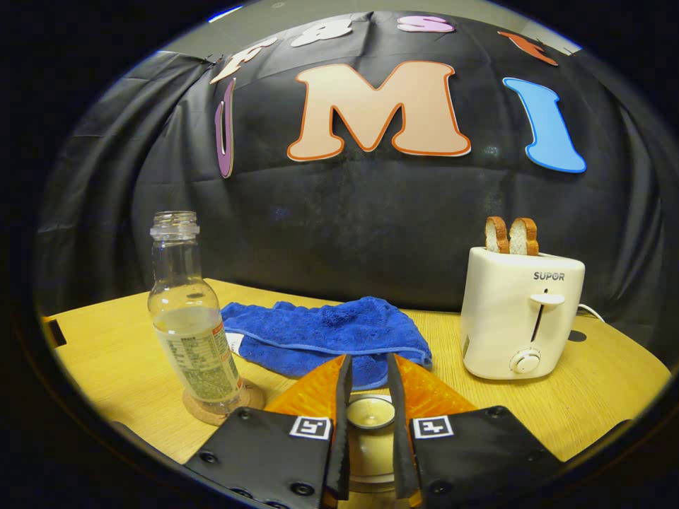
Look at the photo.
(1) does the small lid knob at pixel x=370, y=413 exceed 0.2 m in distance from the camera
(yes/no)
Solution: no
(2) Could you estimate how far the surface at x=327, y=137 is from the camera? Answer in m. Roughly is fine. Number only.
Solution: 0.41
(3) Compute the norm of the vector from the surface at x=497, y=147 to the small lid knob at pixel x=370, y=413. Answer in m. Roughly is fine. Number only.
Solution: 0.49
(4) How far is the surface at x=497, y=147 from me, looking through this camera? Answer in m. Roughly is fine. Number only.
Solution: 0.31
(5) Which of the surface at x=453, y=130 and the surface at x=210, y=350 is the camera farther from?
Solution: surface at x=453, y=130
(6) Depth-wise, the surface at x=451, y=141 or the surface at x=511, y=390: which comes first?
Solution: surface at x=511, y=390
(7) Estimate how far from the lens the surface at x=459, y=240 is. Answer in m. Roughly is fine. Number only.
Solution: 0.39
